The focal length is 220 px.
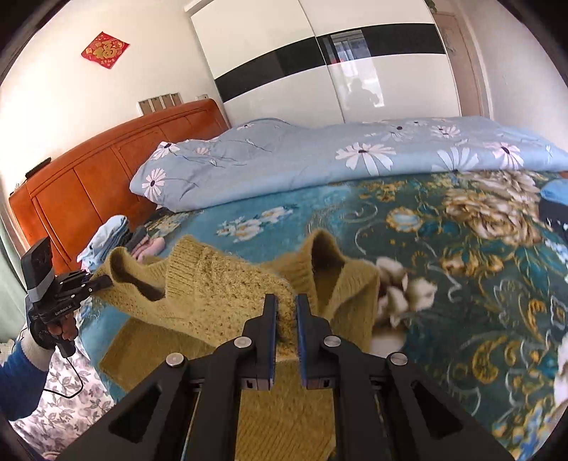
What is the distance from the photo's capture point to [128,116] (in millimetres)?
1021

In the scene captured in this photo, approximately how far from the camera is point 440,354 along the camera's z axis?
0.505 feet

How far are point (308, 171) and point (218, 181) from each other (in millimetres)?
446

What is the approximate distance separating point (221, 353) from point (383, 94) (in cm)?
191.0

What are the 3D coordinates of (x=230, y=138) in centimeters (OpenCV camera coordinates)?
(-31.9, -64.4, 119.3)

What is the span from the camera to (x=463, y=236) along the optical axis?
262 millimetres

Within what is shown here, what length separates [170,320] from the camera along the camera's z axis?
0.546ft

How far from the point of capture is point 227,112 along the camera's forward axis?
6.110ft

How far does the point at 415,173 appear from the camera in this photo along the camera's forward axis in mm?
489

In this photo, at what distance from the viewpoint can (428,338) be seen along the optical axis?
176 mm

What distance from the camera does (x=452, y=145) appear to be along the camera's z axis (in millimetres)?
437

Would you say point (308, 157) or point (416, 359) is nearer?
point (416, 359)

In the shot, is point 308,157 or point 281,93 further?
point 281,93

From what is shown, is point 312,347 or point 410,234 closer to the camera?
point 312,347

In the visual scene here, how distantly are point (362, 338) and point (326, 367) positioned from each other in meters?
0.163

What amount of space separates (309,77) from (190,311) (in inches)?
76.07

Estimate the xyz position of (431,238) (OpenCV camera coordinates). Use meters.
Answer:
(0.240, -0.009, 0.292)

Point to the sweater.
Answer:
[220, 284]

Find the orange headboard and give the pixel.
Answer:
(89,177)
